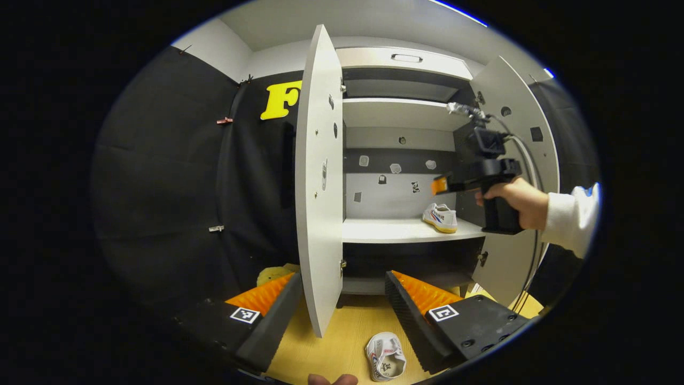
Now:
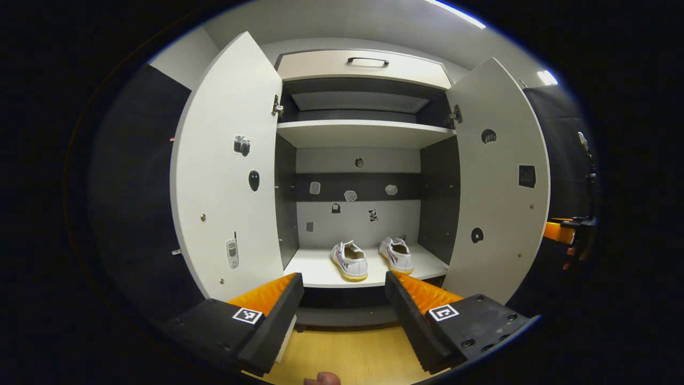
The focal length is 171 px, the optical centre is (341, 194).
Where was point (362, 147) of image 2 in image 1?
[404, 128]
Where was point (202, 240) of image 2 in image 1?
[310, 151]
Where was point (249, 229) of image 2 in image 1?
[330, 168]
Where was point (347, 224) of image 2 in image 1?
[392, 194]
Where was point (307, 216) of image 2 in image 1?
[356, 186]
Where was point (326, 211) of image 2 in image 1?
[374, 182]
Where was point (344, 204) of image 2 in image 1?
[390, 176]
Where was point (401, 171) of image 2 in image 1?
[438, 149]
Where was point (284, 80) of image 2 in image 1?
[342, 67]
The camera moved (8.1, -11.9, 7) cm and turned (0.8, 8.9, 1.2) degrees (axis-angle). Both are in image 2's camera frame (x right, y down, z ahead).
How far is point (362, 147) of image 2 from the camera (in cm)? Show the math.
Same point in image 1: (404, 128)
Lens distortion: too large to triangulate
Estimated depth ≈ 63.0 cm
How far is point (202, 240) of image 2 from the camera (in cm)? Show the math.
Same point in image 1: (310, 151)
Lens distortion: too large to triangulate
Estimated depth ≈ 14.0 cm
